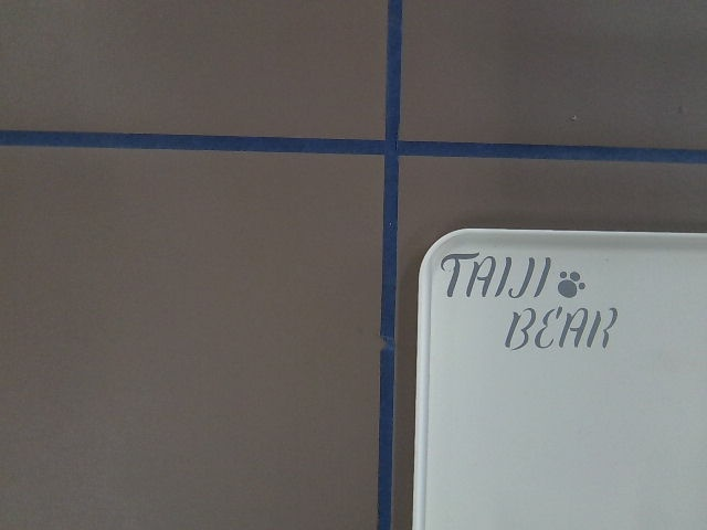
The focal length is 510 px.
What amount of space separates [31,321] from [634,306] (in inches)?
16.54

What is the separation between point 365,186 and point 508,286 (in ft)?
0.403

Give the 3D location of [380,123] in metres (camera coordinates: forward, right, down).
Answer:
(0.351, 0.018, -0.099)

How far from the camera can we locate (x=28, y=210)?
1.120 feet

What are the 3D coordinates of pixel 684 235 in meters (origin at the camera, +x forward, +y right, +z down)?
(0.360, 0.232, -0.023)

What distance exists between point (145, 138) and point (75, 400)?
0.185 metres

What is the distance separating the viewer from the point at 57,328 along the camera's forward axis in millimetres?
348

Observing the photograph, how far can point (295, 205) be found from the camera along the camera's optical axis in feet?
1.153

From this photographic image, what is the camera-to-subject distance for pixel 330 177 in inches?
13.84

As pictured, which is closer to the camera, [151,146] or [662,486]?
[151,146]

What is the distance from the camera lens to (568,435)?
371 millimetres

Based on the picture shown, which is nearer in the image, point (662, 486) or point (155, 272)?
point (155, 272)

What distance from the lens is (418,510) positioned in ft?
1.194

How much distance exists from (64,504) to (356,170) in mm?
308

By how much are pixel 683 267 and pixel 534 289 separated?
4.37 inches

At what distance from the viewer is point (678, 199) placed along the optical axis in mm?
367

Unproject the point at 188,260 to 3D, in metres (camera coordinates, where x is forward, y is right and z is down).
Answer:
(0.350, -0.113, -0.005)

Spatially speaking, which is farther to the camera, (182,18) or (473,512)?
(473,512)

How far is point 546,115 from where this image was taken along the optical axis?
357 mm

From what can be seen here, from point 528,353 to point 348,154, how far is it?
0.621 feet

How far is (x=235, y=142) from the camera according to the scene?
1.136ft
